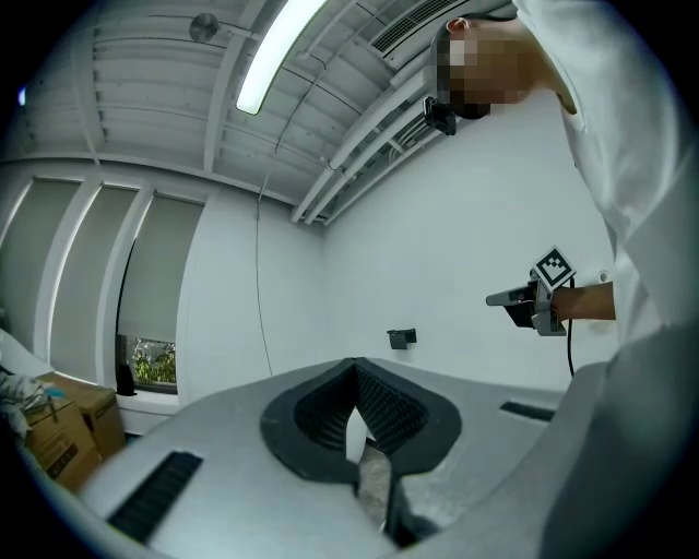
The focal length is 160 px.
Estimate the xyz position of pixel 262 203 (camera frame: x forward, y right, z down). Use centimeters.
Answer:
(191.7, -114.0, -95.6)

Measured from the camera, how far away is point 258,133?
1236mm

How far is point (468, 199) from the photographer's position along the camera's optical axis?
890 mm

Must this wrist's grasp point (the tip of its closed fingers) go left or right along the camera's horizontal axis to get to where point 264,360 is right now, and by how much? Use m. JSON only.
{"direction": "left", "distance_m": 0.862}

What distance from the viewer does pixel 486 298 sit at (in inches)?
11.80

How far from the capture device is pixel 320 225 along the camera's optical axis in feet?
7.882

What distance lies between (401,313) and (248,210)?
2.056 m

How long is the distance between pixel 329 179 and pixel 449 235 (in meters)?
1.533

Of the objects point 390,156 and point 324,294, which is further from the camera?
point 324,294

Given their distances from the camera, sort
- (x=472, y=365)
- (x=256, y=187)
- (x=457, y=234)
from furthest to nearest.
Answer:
(x=256, y=187), (x=457, y=234), (x=472, y=365)

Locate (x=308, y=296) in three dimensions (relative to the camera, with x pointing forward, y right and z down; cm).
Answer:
(195.0, -49.7, 24.2)

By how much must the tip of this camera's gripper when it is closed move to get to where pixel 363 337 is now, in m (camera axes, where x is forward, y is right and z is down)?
(1.349, 0.115, 0.513)

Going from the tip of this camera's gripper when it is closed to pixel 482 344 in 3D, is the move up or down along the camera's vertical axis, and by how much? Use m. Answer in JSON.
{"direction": "down", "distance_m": 0.322}

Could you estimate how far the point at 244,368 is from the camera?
1311mm

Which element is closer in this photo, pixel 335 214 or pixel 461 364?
pixel 461 364

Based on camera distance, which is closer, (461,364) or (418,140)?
(461,364)

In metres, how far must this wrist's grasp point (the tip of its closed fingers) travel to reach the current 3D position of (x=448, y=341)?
1.034

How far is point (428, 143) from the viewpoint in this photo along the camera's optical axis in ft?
3.790

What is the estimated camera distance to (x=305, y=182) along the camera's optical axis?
194.1cm

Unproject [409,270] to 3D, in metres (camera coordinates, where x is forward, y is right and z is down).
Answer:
(1.196, 0.444, -0.047)

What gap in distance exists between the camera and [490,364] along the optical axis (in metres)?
0.664

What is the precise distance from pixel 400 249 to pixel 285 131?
1603 millimetres

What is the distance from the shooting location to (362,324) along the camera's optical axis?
4.924ft

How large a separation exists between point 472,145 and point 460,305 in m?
1.158

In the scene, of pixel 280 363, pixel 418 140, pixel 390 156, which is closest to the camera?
pixel 418 140

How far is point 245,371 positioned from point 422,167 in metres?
2.468

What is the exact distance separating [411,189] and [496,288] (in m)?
1.016
